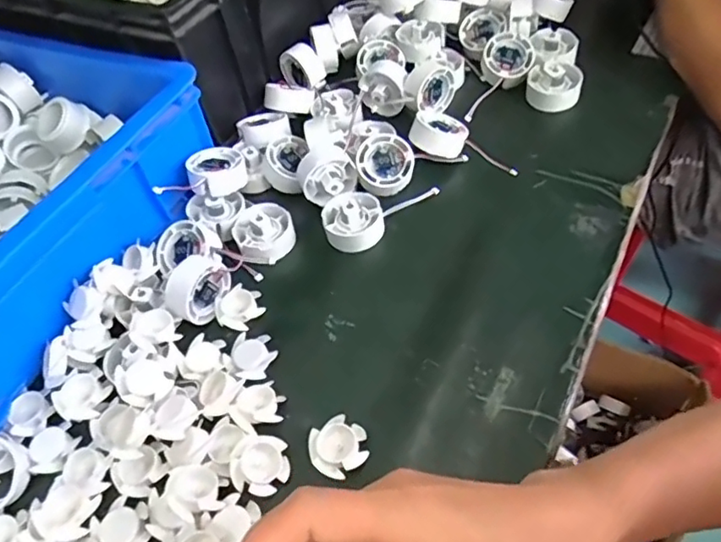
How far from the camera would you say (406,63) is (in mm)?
642

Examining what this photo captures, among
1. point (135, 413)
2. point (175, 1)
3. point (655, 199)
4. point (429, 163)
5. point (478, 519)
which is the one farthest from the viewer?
point (655, 199)

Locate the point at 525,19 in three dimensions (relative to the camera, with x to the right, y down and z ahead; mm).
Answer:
(179, -274, 627)

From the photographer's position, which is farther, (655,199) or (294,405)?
(655,199)

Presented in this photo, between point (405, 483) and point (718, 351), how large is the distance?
1005mm

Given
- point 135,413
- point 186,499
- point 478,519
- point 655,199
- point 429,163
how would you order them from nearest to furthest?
point 478,519 → point 186,499 → point 135,413 → point 429,163 → point 655,199

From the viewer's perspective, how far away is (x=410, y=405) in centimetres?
42.5

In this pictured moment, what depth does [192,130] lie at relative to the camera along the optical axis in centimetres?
54.9

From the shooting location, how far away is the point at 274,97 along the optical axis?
24.37 inches

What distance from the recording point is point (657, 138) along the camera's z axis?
0.555 metres

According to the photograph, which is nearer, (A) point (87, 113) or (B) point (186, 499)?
(B) point (186, 499)

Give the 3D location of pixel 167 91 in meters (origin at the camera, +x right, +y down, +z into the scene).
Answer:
(-0.170, -0.158, 0.509)

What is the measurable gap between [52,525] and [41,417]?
95 mm

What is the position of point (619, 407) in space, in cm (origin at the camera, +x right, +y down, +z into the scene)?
(45.2, 23.8, 100.3)

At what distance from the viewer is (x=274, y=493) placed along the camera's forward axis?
0.393 m

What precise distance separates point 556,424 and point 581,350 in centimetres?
6.5

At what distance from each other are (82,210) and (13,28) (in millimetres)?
298

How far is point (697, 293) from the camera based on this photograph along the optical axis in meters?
1.315

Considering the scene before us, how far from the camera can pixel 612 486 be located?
0.857 feet

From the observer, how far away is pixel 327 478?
1.298 feet

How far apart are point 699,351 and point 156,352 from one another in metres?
0.976

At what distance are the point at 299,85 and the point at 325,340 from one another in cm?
32.9

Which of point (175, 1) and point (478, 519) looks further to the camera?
point (175, 1)
